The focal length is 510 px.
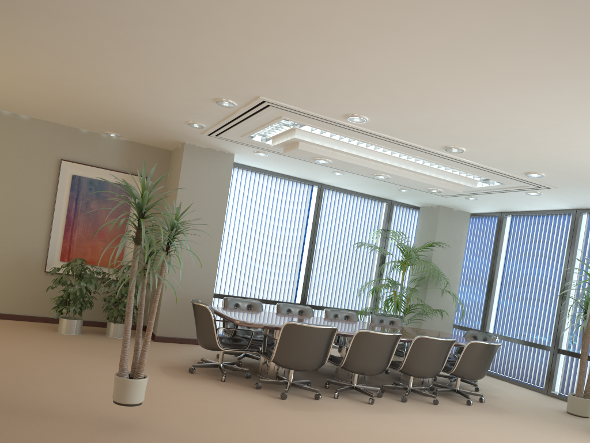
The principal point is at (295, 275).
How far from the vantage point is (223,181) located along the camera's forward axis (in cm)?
794

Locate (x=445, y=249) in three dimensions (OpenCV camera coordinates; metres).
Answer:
(2.94, -0.51, 9.97)

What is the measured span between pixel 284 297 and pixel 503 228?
429cm

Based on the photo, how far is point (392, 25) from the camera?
10.6 feet

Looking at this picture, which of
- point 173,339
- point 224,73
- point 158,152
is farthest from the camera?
point 158,152

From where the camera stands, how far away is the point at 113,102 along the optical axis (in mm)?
6074

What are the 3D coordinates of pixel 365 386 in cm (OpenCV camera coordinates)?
(86, 135, 620)

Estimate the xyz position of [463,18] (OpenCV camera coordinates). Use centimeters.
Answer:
(100, -153, 303)

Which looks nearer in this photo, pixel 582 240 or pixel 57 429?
pixel 57 429

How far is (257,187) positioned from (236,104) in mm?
3659

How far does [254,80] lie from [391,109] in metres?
1.32

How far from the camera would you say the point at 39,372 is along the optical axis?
510 centimetres

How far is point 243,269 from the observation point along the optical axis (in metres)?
9.00

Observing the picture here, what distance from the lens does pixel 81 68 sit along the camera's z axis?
500 cm

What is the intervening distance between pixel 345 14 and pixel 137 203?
6.33 feet

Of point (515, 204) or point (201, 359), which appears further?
point (515, 204)

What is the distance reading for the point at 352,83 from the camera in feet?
14.2

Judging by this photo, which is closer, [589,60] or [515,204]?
[589,60]

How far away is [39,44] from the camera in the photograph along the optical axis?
14.8ft

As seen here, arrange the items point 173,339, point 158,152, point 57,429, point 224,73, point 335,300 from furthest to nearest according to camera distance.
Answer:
point 335,300 > point 158,152 > point 173,339 > point 224,73 > point 57,429

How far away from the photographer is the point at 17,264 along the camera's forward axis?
763 centimetres

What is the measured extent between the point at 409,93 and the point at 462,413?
3.80 meters

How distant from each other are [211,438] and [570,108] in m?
3.92
